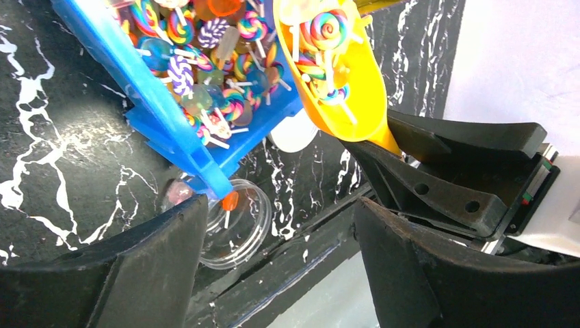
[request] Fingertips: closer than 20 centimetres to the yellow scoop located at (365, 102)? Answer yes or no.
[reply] Yes
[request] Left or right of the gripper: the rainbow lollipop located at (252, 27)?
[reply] left
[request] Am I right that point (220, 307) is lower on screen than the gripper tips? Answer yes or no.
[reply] Yes
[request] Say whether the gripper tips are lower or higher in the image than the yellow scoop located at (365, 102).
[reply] Lower
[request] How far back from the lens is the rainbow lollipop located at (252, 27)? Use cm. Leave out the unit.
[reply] 23.5
